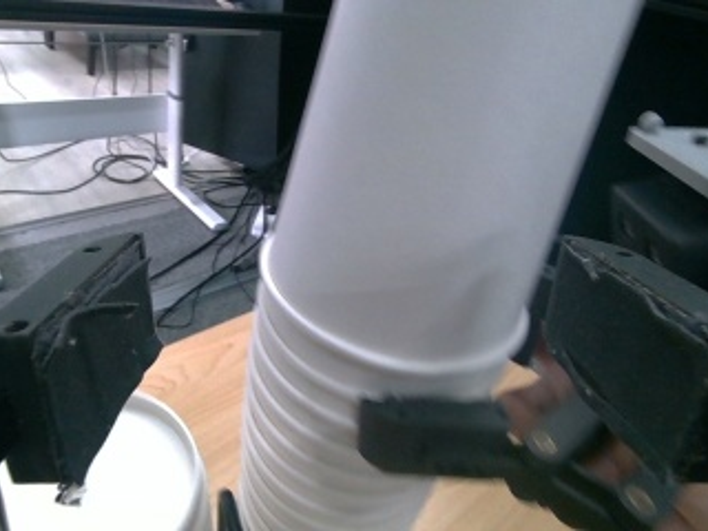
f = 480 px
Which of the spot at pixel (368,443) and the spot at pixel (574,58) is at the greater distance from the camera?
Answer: the spot at pixel (368,443)
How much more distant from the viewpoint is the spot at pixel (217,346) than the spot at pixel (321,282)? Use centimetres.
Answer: 35.6 centimeters
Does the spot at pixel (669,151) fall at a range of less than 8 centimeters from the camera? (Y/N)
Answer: N
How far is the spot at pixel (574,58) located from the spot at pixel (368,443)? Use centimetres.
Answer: 10.6 centimeters
